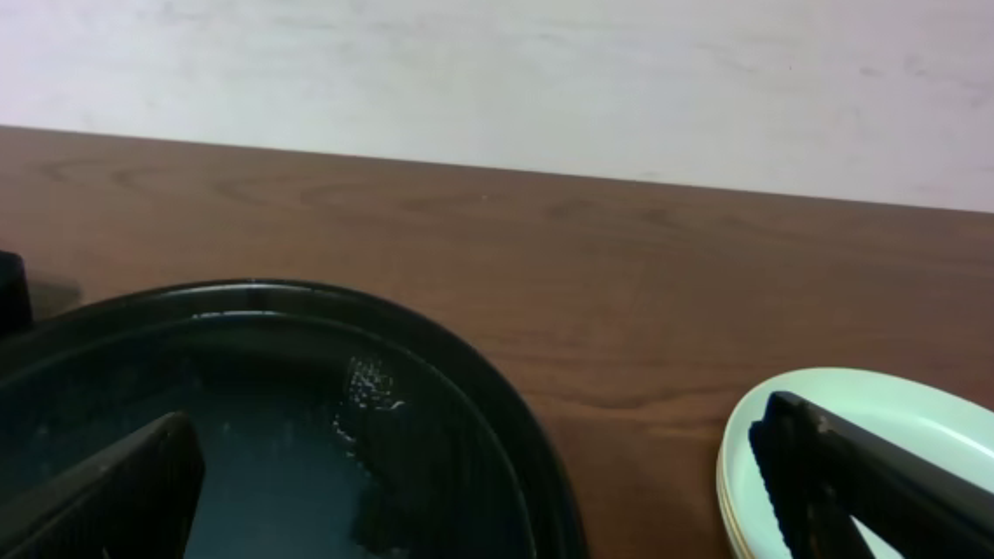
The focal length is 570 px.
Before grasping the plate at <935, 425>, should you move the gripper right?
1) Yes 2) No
1

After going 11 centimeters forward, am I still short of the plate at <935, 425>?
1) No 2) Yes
2

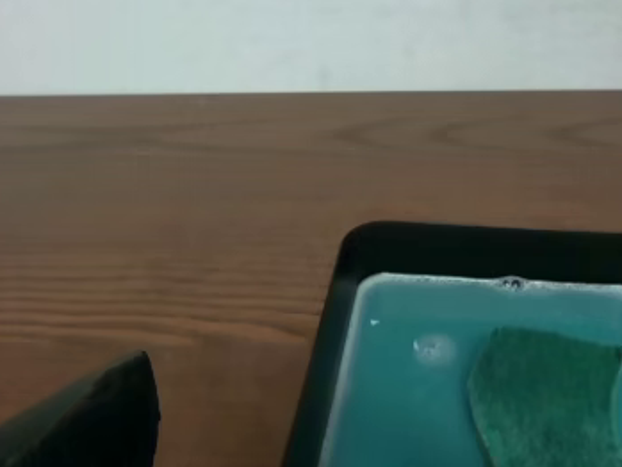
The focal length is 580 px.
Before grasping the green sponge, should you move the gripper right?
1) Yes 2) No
1

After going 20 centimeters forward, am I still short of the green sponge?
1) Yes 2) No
2

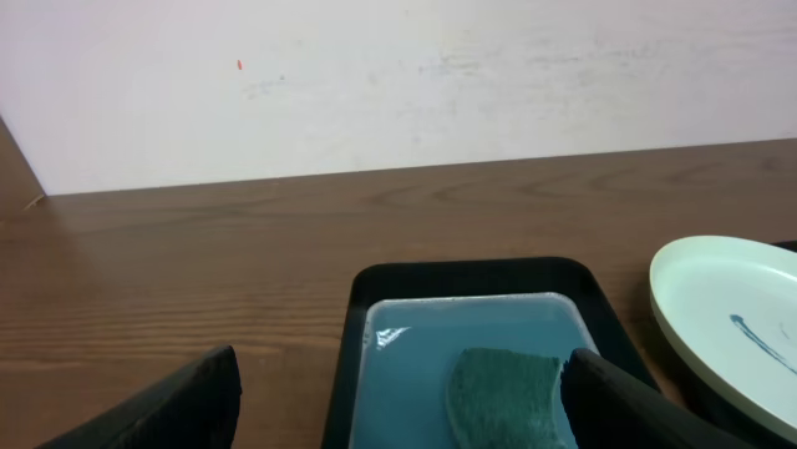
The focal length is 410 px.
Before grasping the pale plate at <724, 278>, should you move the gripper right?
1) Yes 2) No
1

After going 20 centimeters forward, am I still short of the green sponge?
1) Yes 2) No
2

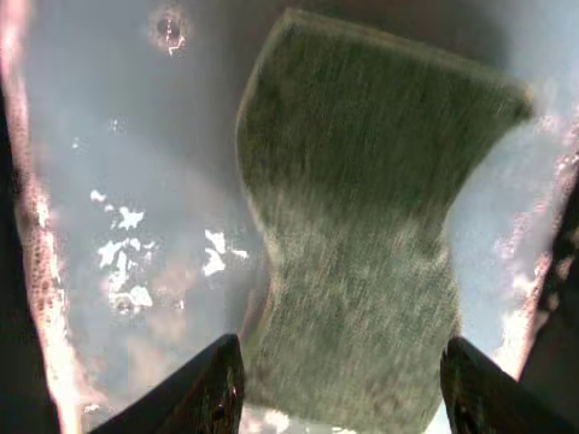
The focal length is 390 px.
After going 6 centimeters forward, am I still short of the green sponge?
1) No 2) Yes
1

